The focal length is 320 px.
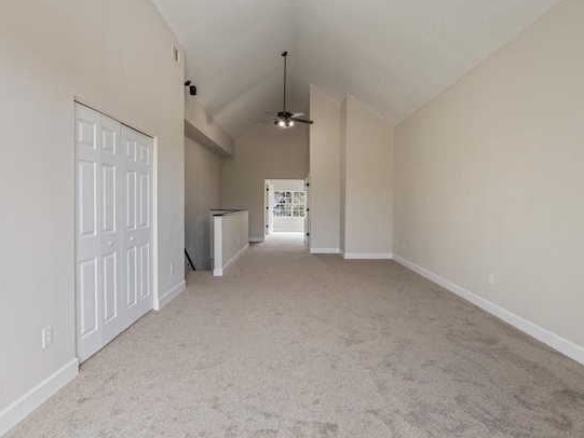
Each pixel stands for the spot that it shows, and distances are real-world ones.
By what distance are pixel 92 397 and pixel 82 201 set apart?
4.19 ft

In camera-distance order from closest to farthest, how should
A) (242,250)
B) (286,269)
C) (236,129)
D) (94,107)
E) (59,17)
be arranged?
(59,17) → (94,107) → (286,269) → (242,250) → (236,129)

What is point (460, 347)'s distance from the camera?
2.67 meters

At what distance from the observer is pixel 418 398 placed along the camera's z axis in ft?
6.45

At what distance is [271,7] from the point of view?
4.49 metres

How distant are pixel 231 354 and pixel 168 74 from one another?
3.16 meters

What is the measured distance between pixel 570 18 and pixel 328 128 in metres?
5.45

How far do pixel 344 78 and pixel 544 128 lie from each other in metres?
4.16

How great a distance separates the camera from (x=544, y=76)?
2.75 metres

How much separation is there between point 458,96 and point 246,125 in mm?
6690

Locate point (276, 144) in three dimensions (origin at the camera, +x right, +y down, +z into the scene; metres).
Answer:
(-0.49, -2.46, 10.55)

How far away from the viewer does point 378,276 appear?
5379mm

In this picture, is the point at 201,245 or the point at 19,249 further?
the point at 201,245

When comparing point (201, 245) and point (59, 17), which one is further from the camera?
point (201, 245)

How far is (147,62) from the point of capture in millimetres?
3221

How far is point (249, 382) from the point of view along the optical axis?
2.14 metres

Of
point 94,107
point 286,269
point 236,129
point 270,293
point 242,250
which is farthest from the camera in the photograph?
point 236,129

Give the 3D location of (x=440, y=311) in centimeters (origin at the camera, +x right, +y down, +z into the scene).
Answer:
(165, 102, 361)

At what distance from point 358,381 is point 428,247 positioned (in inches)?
142

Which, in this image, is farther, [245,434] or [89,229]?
[89,229]

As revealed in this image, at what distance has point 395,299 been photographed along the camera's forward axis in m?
4.08

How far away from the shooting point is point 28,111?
1.78m

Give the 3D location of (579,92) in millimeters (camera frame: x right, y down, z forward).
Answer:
(2163, -957, 2431)
